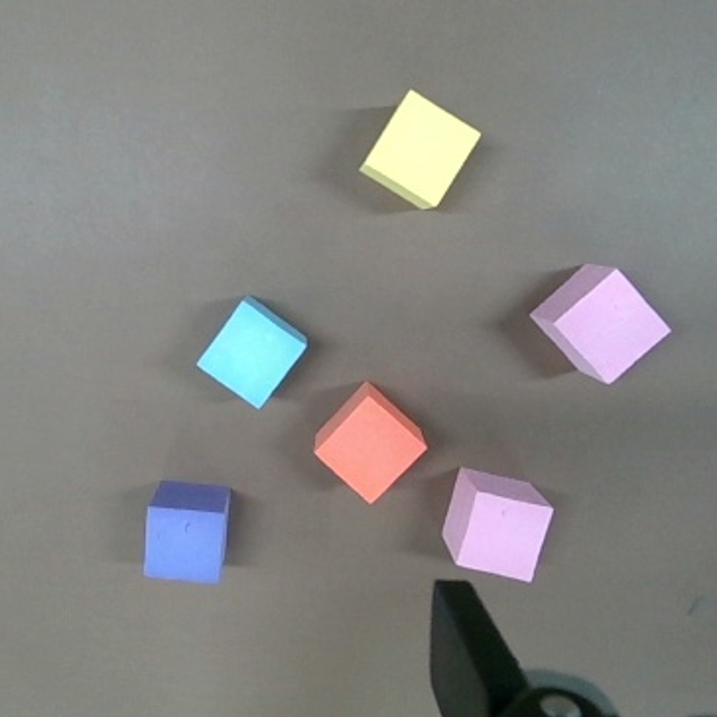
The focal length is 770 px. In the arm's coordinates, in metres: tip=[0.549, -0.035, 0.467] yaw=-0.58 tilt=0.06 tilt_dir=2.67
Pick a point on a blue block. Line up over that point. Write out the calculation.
Blue block: at (255, 347)
Going straight down, the gripper lands at: (273, 366)
Error right in the picture ~ -0.013 m
Error up in the picture ~ 0.014 m
Picture right, in the arm's axes = (cos(yaw), sin(yaw)) = (cos(-0.58), sin(-0.58)) = (0.836, -0.548)
Picture up, in the arm's axes = (-sin(yaw), cos(yaw)) = (0.548, 0.836)
Move = error right * picture right + error up * picture up = -0.013 * (0.836, -0.548) + 0.014 * (0.548, 0.836) = (-0.003, 0.019) m
Target = tip + move = (0.549, -0.035) + (-0.003, 0.019) = (0.546, -0.016) m
Length of the move = sqrt((-0.003)**2 + 0.019**2) = 0.019 m
Lined up before moving (within 0.02 m)? 0.019 < 0.02, so yes
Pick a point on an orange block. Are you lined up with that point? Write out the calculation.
Orange block: at (369, 444)
Going straight down, the gripper lands at: (273, 366)
Error right in the picture ~ 0.072 m
Error up in the picture ~ -0.060 m
Picture right, in the arm's axes = (cos(yaw), sin(yaw)) = (cos(-0.58), sin(-0.58)) = (0.836, -0.548)
Picture up, in the arm's axes = (-sin(yaw), cos(yaw)) = (0.548, 0.836)
Move = error right * picture right + error up * picture up = 0.072 * (0.836, -0.548) + (-0.060) * (0.548, 0.836) = (0.027, -0.090) m
Target = tip + move = (0.549, -0.035) + (0.027, -0.090) = (0.576, -0.125) m
Length of the move = sqrt(0.027**2 + (-0.090)**2) = 0.094 m
Lined up (within 0.02 m)? 0.094 >= 0.02, so no
